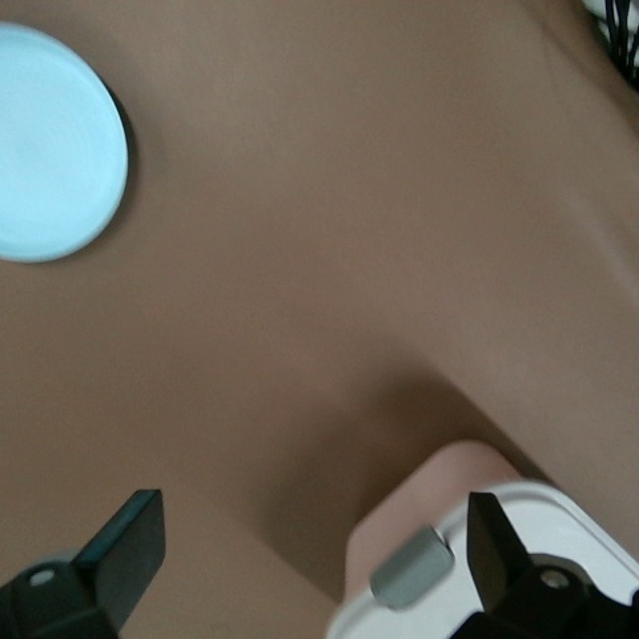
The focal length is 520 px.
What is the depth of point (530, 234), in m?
0.487
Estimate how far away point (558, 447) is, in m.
0.533
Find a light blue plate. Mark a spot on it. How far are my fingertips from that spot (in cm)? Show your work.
Where the fingertips would meet: pixel (315, 520), depth ≈ 16.4 cm
Light blue plate: pixel (21, 145), depth ≈ 44.0 cm
Forward = object depth - fingertip depth = 44.0 - 16.4 = 27.6 cm
Right of the fingertips ≈ -27.0 cm
Down from the fingertips ≈ -21.7 cm
Distance = sqrt(forward^2 + right^2 + down^2) = sqrt(27.6^2 + (-27.0)^2 + (-21.7)^2) = 44.3 cm
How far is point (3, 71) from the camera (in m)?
0.426
